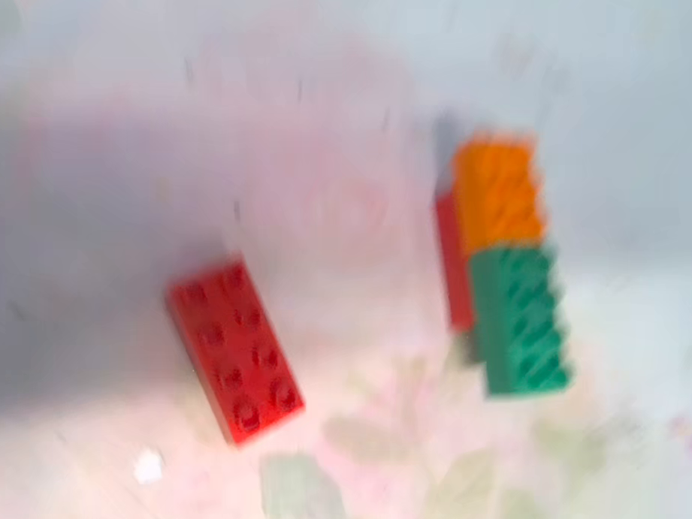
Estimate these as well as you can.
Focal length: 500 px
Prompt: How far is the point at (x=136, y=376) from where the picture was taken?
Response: 7.2 inches.

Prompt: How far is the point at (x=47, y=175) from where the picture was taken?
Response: 7.2 inches.

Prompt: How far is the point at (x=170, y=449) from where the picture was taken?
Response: 7.2 inches.

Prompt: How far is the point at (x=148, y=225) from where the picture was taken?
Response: 7.7 inches.

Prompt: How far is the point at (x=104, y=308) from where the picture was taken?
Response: 7.2 inches.

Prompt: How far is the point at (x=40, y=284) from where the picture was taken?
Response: 6.9 inches.

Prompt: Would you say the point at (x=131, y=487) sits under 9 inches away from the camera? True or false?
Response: True.

